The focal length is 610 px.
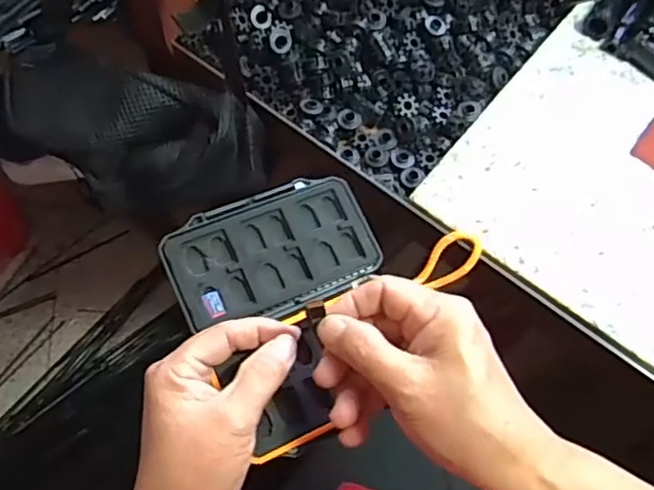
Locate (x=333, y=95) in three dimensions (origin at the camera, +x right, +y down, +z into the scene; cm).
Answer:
(0.5, -12.3, 49.7)

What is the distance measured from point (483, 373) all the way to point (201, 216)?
0.19 meters

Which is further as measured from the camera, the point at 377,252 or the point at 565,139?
the point at 565,139

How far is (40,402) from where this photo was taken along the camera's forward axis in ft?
3.65

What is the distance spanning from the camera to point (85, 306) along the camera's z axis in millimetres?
1214

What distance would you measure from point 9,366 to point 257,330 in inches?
41.10

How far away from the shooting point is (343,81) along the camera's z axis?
0.49 m

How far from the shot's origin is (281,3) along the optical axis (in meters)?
0.50

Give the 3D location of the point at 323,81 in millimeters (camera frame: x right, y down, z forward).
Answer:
(-3, -133, 492)

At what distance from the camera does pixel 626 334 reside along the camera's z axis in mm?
407

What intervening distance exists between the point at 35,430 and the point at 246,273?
2.791ft

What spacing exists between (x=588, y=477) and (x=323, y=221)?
0.661 ft

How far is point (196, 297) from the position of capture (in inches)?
13.82

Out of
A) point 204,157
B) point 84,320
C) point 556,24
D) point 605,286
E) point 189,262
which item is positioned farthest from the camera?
point 84,320

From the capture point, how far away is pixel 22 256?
1.28m

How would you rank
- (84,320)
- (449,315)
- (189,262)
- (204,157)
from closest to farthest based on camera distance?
(449,315), (189,262), (204,157), (84,320)

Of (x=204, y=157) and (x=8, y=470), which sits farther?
(x=8, y=470)

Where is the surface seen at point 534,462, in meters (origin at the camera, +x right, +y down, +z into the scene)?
(0.095, 0.099, 0.277)

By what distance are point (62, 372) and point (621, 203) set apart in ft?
3.44

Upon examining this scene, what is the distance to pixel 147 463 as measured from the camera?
29.8 cm

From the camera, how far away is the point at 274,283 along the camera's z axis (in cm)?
36.2

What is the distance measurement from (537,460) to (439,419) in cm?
4.8

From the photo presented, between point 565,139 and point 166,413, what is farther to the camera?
point 565,139
